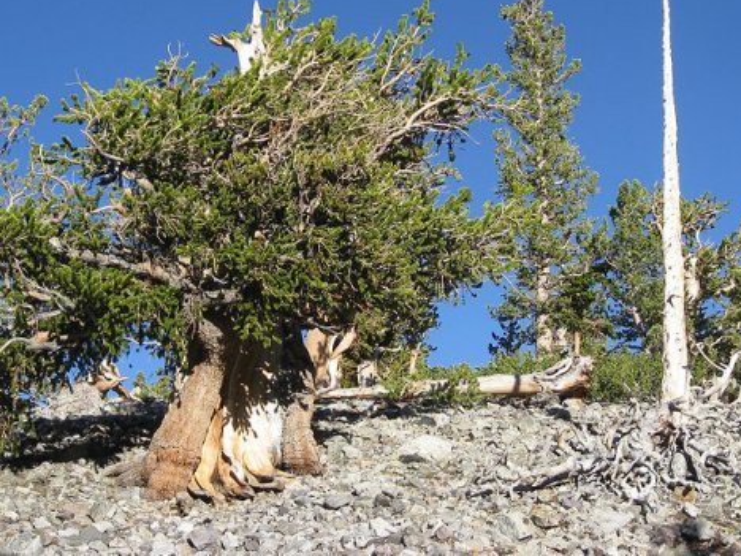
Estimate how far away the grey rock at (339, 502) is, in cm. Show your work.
Opposite edges: (322, 502), (351, 501)
Actual size ≈ 37.9 cm
Size in pixels = √((351 - 322)² + (502 - 501)²) = 29 px
Focal length ≈ 910 px
Distance = focal length × actual size / size in pixels = 910 × 37.9 / 29 = 1189.3 cm
